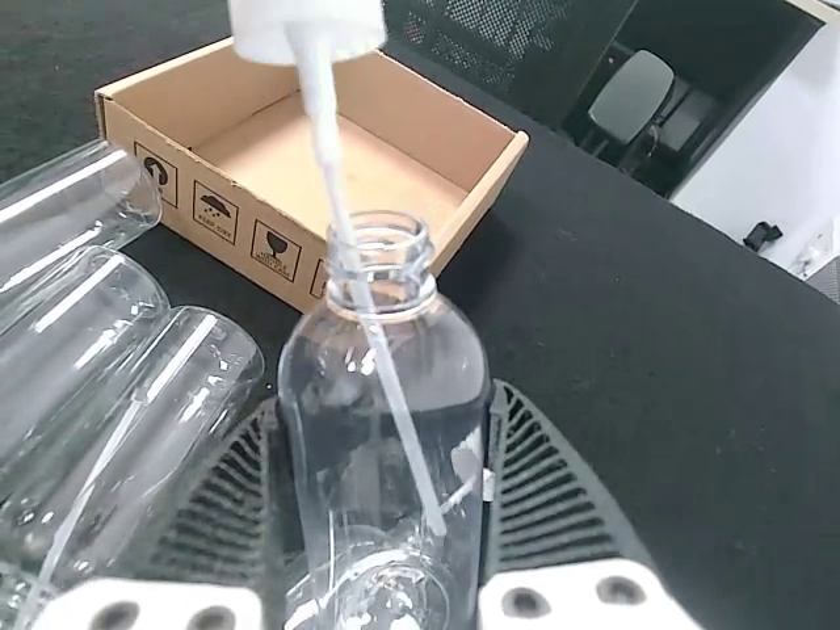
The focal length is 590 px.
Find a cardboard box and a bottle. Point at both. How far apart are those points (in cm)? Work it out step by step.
Cardboard box: at (214, 124), depth ≈ 30.8 cm
Bottle: at (383, 571), depth ≈ 11.7 cm
Difference in the image plane ≈ 17.5 cm
Depth difference = 30.8 - 11.7 = 19.1 cm
Distance = √(difference in the image plane² + depth difference²) = √(17.5² + 19.1²) = 25.9 cm
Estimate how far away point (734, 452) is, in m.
0.287
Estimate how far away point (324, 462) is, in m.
0.108
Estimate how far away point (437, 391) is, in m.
0.102
